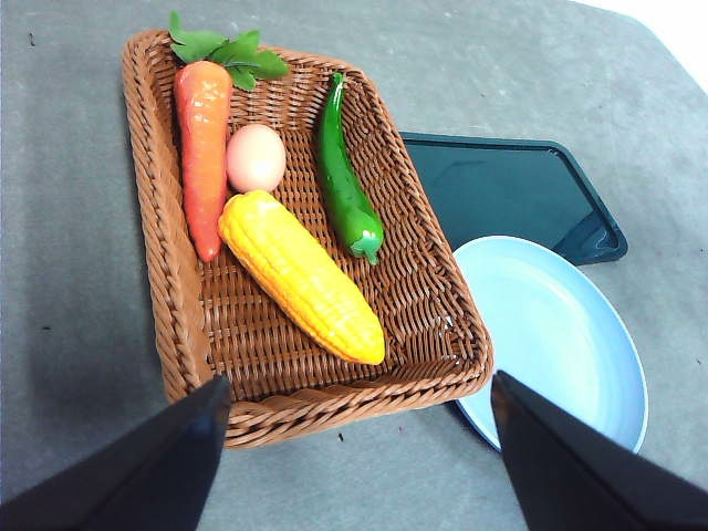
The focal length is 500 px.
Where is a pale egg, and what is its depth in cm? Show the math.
Pixel: (256, 156)
Edges: (227, 158), (285, 158)
Apparent size = 285 - 227 = 58 px
Physical size ≈ 4.1 cm
Distance from the camera = focal length · physical size / apparent size = 500 · 4.1 / 58 = 35.3 cm
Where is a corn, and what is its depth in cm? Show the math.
Pixel: (300, 276)
Edges: (229, 199), (380, 362)
Apparent size = √((380 - 229)² + (362 - 199)²) = 222 px
Physical size ≈ 14.0 cm
Distance from the camera = focal length · physical size / apparent size = 500 · 14.0 / 222 = 31.5 cm
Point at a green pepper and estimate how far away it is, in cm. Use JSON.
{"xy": [346, 187], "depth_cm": 38.6}
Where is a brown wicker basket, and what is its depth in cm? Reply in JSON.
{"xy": [176, 288], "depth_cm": 26.0}
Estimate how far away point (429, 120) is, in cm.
54.8
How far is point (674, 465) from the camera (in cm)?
41.8
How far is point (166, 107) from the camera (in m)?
0.365
